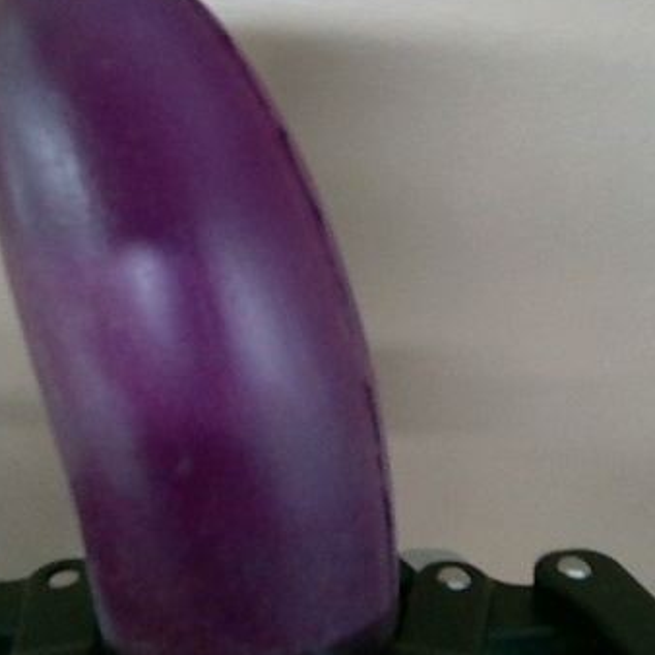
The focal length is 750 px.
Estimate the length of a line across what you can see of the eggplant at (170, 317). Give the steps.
Real size ~ 3.7 cm
Edges: (32, 354), (343, 272)
Size in pixels = sqrt((343 - 32)**2 + (354 - 272)**2) = 322 px
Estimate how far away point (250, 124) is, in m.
0.086
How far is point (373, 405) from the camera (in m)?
0.098
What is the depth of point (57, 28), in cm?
8.1
